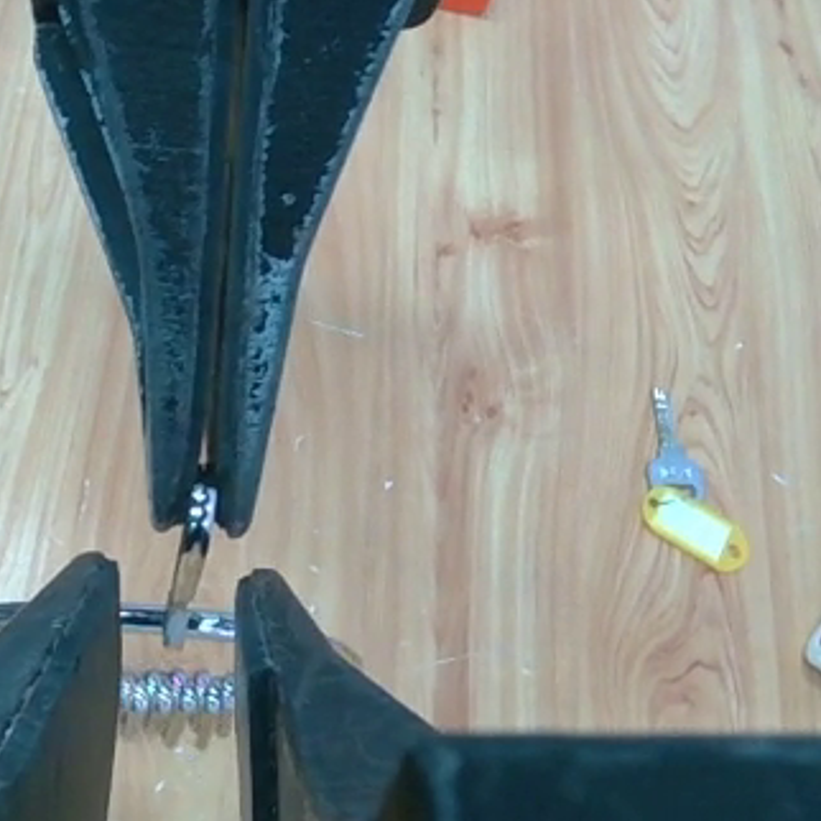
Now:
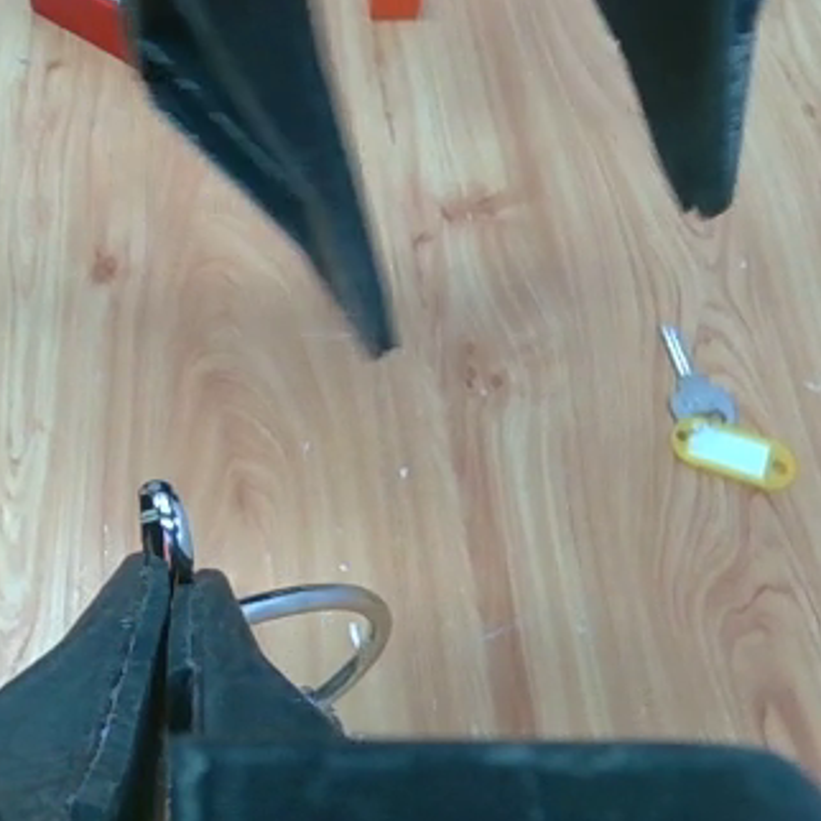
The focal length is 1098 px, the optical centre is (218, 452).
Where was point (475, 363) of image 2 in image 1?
[474, 388]
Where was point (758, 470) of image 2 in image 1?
[715, 550]
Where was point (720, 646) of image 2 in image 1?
[647, 711]
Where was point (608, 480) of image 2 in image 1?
[577, 531]
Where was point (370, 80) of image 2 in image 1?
[426, 70]
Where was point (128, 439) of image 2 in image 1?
[123, 396]
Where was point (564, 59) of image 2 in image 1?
[614, 96]
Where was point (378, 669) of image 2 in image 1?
hidden
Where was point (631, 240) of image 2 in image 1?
[642, 298]
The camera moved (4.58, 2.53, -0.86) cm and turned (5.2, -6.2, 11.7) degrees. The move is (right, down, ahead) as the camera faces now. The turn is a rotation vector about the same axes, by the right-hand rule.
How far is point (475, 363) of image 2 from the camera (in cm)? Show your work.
Same point in image 1: (474, 388)
Lens distortion: small
Corrected for the turn = (474, 388) rotated by (-5.2, 6.2, -11.7) degrees = (592, 422)
Shift in x = 592 - 475 = 117 px
Pixels from centre = 592 - 218 = 374 px
Depth = (focal length × move right - pixels from centre × move ahead) / shift = (1098 × 4.58 - 374 × (-0.86)) / 117 = (5028.84 - (-321.64)) / 117 = 5350.48 / 117 = 45.7 cm
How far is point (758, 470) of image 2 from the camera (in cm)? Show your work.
Same point in image 1: (715, 550)
Lens distortion: small
Corrected for the turn = (715, 550) rotated by (-5.2, 6.2, -11.7) degrees = (891, 537)
Shift in x = 891 - 758 = 133 px
Pixels from centre = 891 - 218 = 673 px
Depth = (focal length × move right - pixels from centre × move ahead) / shift = (1098 × 4.58 - 673 × (-0.86)) / 133 = (5028.84 - (-578.78)) / 133 = 5607.62 / 133 = 42.2 cm
